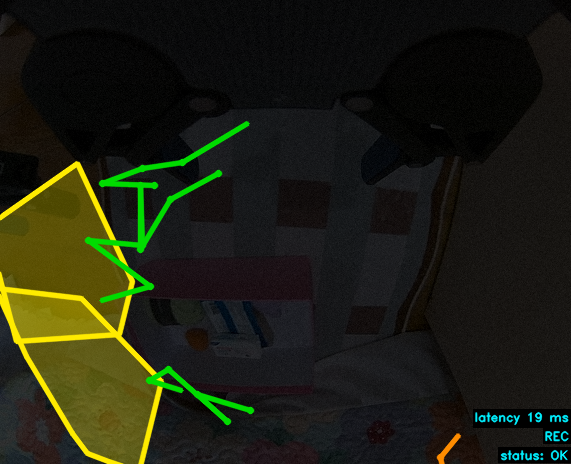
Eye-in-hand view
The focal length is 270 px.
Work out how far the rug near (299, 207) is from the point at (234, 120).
~0.143 m
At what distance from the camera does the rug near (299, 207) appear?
~0.355 m
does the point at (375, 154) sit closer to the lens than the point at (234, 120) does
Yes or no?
yes
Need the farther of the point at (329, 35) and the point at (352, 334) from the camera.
the point at (352, 334)
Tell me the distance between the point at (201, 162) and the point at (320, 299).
~0.274 m
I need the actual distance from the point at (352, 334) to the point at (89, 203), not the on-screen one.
~0.526 m
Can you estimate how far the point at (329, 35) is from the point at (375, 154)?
~0.086 m
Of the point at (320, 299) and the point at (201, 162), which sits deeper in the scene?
the point at (320, 299)
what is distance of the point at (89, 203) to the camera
~0.376 m
